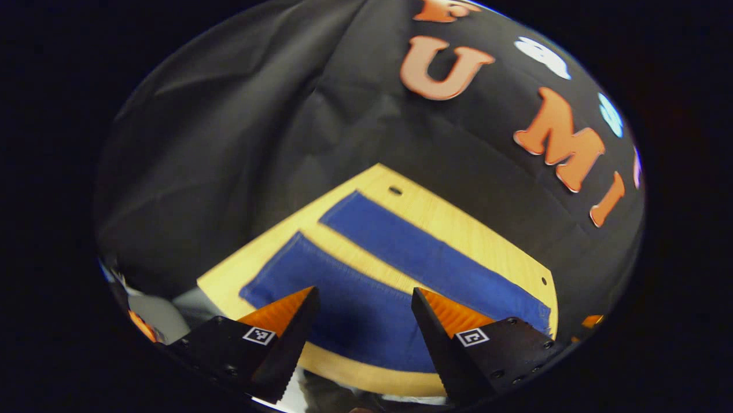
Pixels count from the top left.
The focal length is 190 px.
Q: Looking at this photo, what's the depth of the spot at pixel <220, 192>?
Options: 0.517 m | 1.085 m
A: 0.517 m
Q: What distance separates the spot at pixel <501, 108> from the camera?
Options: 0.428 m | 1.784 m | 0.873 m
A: 0.428 m
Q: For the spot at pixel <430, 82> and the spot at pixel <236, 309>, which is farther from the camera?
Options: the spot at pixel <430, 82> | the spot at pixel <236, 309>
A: the spot at pixel <430, 82>
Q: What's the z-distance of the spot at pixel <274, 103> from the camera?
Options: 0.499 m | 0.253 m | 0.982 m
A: 0.499 m
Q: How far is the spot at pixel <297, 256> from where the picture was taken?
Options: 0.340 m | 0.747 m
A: 0.340 m
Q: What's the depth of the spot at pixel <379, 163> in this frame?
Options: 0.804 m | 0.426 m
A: 0.804 m
